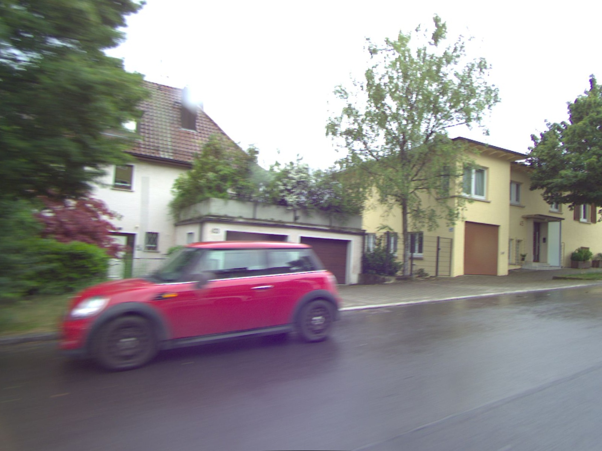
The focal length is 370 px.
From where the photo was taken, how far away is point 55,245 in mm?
9282

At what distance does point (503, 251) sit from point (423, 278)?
240 inches

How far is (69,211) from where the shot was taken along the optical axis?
11.0m

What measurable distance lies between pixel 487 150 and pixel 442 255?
5.19 metres

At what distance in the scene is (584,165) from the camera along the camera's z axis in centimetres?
1449

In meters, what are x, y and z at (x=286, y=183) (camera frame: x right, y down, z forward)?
(-0.52, -1.49, 13.84)

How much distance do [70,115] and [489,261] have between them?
17148 mm

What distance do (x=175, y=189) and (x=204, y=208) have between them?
5554 millimetres

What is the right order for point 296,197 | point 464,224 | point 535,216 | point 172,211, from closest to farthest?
point 296,197 → point 464,224 → point 172,211 → point 535,216

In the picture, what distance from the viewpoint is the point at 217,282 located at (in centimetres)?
465

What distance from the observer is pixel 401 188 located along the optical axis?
1384 cm

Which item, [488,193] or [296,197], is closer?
[296,197]

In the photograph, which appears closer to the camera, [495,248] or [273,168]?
[273,168]

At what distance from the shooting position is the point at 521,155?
17657 mm

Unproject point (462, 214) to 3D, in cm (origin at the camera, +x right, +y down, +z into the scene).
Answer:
(719, -48, 1633)

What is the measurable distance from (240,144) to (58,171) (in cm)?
677

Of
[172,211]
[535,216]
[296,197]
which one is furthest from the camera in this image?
[535,216]

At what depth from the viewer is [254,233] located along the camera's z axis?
14.0 meters

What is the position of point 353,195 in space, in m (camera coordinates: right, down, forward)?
(2.11, -1.18, 14.90)

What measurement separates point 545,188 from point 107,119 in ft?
61.0

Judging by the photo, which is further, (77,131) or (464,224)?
(464,224)

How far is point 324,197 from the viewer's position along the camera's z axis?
48.4 ft

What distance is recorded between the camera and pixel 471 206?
1659 cm
